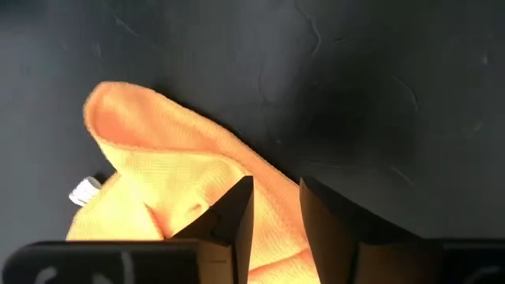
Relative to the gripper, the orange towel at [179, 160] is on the left.
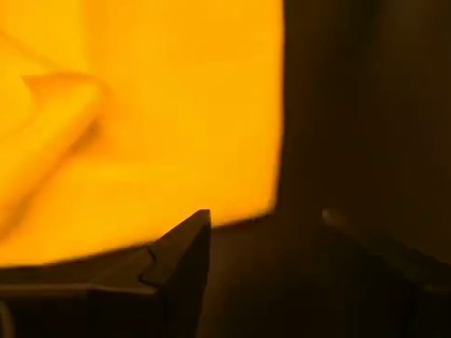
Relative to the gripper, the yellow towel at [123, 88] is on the left.
